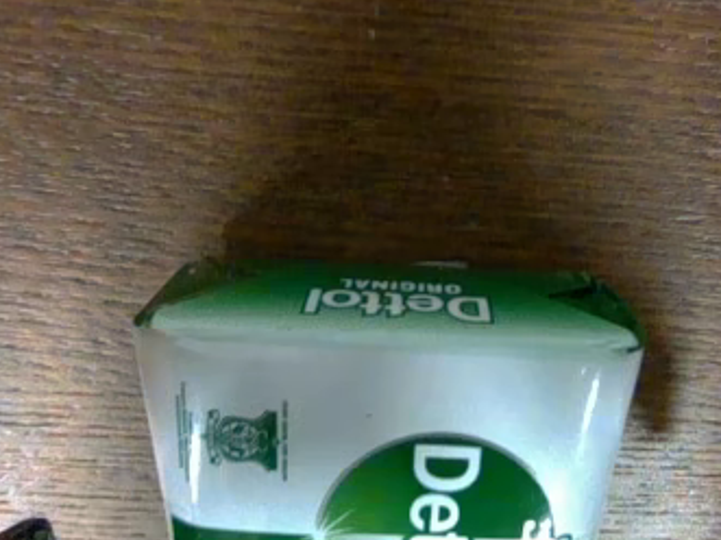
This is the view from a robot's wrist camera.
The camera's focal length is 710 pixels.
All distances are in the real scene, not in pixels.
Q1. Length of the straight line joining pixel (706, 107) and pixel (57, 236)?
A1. 8.9 cm

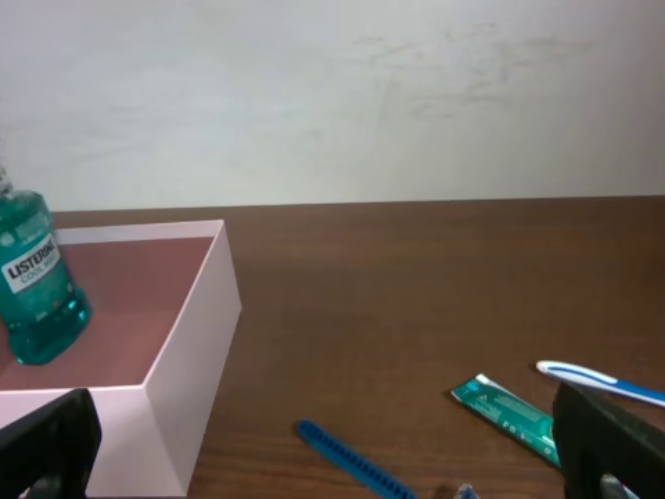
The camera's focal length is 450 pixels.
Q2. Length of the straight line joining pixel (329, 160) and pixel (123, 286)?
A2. 31.7 cm

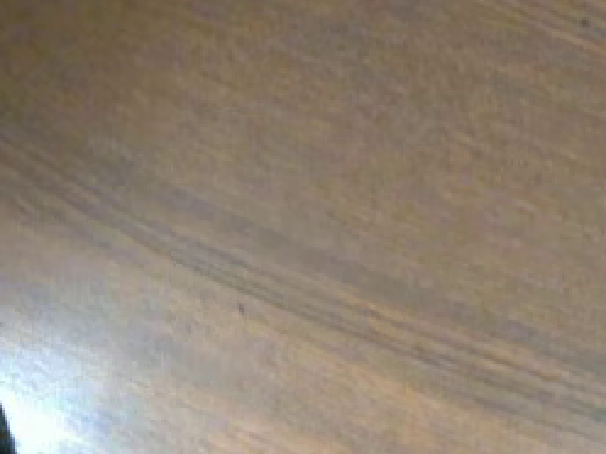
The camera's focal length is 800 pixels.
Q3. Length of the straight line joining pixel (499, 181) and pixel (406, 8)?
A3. 9.3 cm

